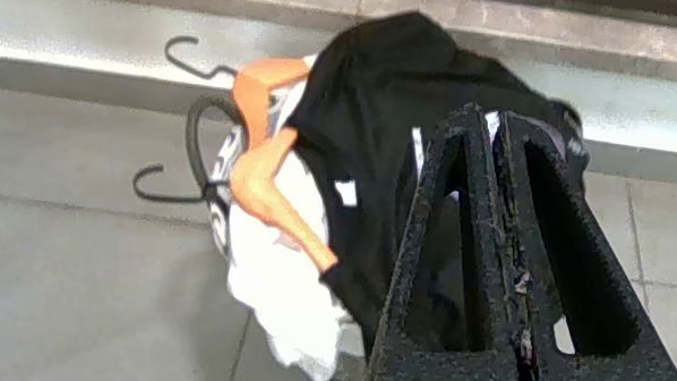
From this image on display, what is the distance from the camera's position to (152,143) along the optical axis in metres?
1.330

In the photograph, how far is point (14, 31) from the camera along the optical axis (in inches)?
52.24

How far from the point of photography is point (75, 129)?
1.348m

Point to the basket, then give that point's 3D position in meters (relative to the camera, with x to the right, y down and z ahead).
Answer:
(221,181), at (-0.119, -0.011, 0.800)

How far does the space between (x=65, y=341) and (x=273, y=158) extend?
1.549ft

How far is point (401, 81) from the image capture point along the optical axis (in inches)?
34.53

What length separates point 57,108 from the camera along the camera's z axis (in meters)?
1.382

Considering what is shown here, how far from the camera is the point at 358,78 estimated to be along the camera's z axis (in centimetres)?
88.3

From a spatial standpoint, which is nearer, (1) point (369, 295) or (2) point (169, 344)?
(1) point (369, 295)

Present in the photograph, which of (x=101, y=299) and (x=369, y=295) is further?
(x=101, y=299)

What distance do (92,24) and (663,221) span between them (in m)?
1.037

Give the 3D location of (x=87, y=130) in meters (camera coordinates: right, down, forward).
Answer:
(-0.429, -0.107, 1.344)

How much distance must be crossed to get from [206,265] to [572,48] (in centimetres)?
65.9

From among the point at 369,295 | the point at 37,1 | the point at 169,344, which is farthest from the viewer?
the point at 37,1

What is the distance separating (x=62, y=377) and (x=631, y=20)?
997 mm

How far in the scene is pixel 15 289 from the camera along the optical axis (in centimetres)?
113.2

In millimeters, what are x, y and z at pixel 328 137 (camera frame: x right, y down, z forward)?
(-7, -61, 832)

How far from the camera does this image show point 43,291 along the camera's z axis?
1129 mm
